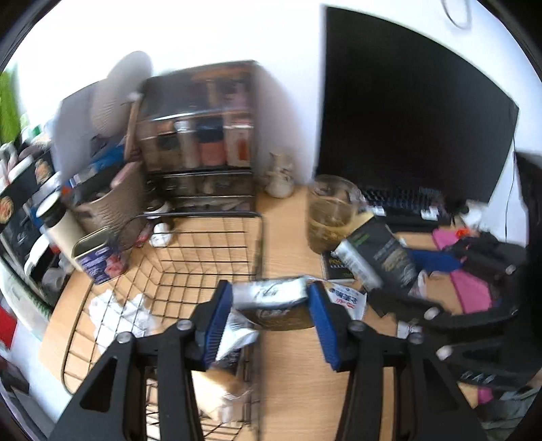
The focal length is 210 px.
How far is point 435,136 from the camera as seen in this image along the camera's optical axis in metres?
0.27

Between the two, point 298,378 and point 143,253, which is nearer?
point 298,378

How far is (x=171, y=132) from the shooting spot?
1.064 ft

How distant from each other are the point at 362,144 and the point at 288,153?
18.5 centimetres

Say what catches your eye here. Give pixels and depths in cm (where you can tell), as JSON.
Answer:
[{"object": "black tissue pack", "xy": [271, 302], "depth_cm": 11.2}, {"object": "wire basket", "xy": [203, 265]}, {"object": "glass jar", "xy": [334, 214]}]

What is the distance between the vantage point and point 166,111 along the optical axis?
307 millimetres

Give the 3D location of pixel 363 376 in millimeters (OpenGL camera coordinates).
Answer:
(30, -47, -50)

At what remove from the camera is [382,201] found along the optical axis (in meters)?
0.45

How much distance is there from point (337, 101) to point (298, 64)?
0.602 feet

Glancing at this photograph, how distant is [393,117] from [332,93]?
11.5 centimetres

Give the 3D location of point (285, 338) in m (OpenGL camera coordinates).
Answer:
(0.023, -0.148, -0.261)

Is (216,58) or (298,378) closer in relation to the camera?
(298,378)

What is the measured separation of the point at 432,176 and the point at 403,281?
35.9 cm

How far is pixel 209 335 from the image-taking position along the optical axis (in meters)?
0.07

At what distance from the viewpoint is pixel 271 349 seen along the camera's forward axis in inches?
9.80

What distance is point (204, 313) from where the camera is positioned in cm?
8.6

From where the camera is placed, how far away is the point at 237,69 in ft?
1.00

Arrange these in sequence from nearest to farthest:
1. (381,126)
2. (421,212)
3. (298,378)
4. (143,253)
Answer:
1. (298,378)
2. (381,126)
3. (143,253)
4. (421,212)
